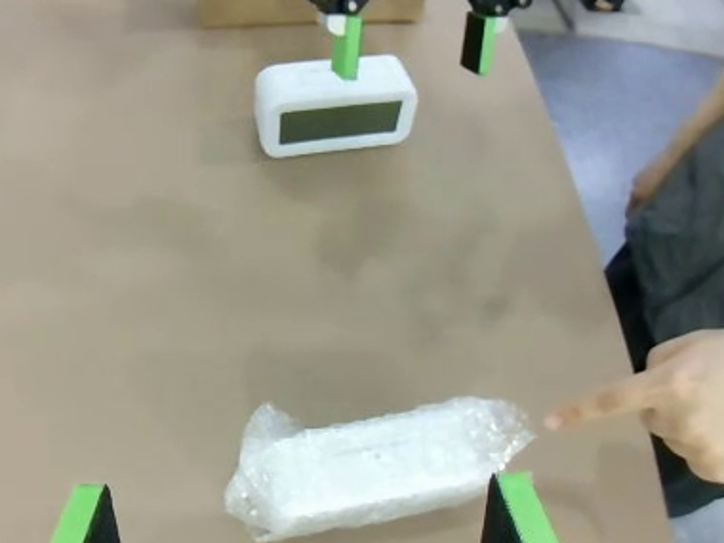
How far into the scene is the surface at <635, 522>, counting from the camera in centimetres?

48.6 centimetres

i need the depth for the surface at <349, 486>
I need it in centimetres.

39.7 centimetres

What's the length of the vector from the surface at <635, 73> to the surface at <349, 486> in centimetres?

219.3 centimetres

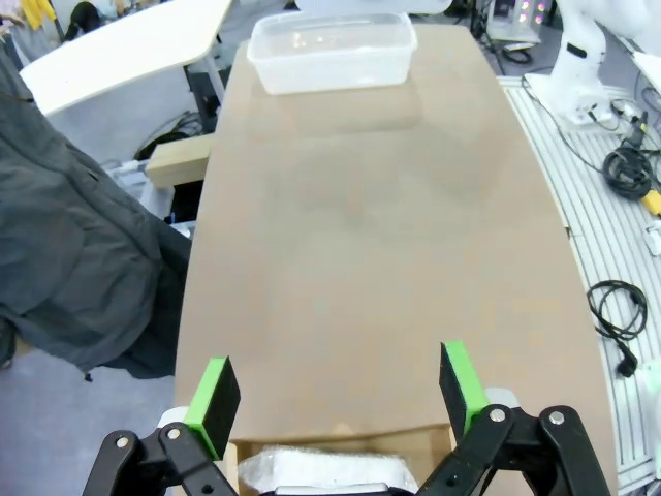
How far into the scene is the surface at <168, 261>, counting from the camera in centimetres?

76.7 centimetres

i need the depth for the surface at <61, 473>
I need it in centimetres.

115.8 centimetres

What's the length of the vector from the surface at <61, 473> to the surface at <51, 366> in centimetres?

53.2 centimetres

